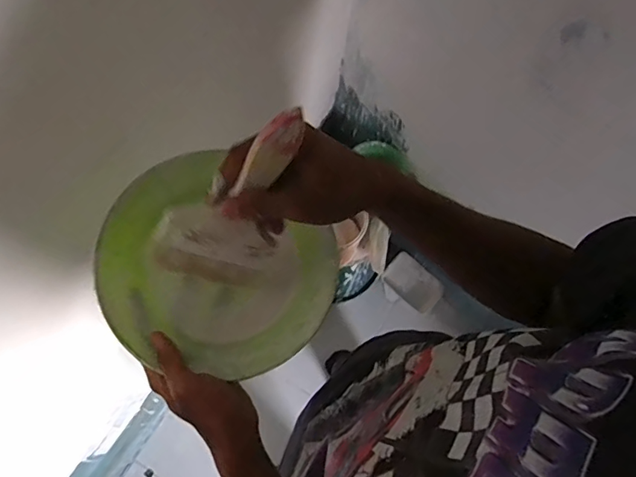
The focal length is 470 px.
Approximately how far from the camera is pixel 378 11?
84.5 centimetres

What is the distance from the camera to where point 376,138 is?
3.693ft

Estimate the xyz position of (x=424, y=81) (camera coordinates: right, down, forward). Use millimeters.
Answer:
(209, -312, 921)

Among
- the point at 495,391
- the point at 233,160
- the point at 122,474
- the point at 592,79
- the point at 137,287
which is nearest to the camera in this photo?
the point at 495,391

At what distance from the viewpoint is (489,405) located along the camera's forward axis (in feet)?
0.898

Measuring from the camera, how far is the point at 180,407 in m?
0.390

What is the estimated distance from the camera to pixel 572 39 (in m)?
0.654

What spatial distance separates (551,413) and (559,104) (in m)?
0.707

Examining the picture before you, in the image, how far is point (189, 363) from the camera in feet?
1.392

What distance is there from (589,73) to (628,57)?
68 mm

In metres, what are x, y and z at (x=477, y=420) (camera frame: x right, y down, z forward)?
(0.092, 0.105, 0.280)

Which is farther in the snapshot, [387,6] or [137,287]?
[387,6]

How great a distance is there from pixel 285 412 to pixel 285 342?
1.062 m

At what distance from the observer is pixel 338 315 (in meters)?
1.439

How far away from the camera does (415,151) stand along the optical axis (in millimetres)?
1086

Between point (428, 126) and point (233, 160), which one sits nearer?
point (233, 160)

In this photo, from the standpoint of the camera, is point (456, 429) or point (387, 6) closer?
point (456, 429)

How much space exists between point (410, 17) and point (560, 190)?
0.465 meters

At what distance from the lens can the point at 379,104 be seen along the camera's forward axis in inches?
41.02

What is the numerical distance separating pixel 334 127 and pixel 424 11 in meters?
0.449

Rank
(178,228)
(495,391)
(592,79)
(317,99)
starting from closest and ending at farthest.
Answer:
(495,391)
(178,228)
(592,79)
(317,99)

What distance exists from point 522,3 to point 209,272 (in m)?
0.574

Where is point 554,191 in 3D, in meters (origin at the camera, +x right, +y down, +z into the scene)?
(0.484, -0.099, 0.975)
